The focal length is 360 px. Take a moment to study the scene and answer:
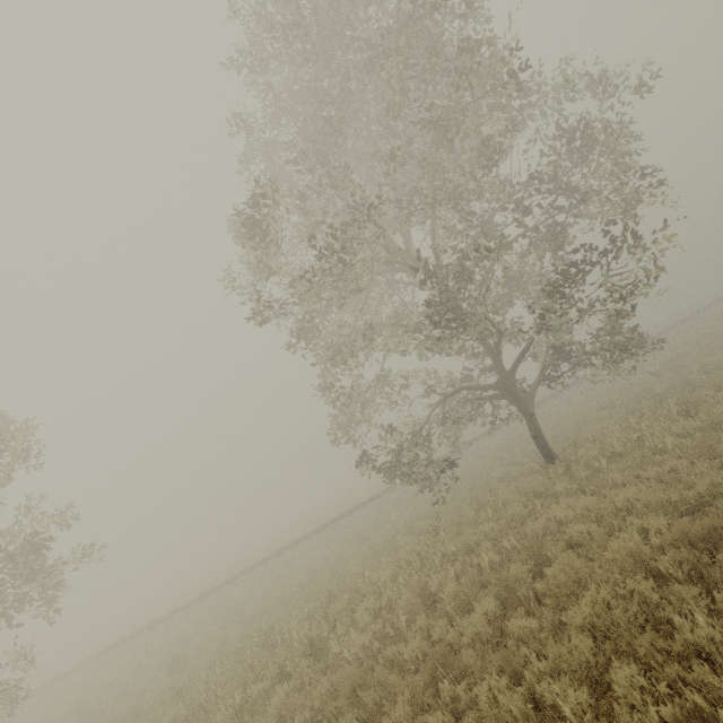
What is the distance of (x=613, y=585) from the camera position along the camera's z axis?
558 cm

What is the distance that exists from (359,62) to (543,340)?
9.96 meters

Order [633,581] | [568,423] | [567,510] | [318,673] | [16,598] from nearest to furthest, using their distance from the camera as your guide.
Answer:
[633,581] → [318,673] → [567,510] → [16,598] → [568,423]

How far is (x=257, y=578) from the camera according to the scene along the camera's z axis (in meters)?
21.0

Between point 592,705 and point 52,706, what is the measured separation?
24196mm

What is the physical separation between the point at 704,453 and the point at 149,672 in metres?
19.4

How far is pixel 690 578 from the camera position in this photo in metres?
5.12

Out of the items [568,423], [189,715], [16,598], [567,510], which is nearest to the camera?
[567,510]

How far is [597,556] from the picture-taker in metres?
6.23

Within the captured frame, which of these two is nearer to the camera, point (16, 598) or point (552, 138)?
point (552, 138)

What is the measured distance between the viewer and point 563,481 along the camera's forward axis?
10.3m

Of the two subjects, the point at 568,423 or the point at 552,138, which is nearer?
the point at 552,138

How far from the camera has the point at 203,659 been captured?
1180 centimetres

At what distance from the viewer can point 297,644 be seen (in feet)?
28.7

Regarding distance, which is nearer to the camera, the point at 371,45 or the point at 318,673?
the point at 318,673

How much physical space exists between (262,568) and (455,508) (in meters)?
14.2

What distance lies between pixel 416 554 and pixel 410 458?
9.18 ft

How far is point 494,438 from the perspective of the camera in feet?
84.9

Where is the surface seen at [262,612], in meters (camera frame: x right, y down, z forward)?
(-3.97, 10.10, 14.52)

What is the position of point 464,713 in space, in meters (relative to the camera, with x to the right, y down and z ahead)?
(1.45, 4.94, 5.07)

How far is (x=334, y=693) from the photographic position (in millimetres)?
6695
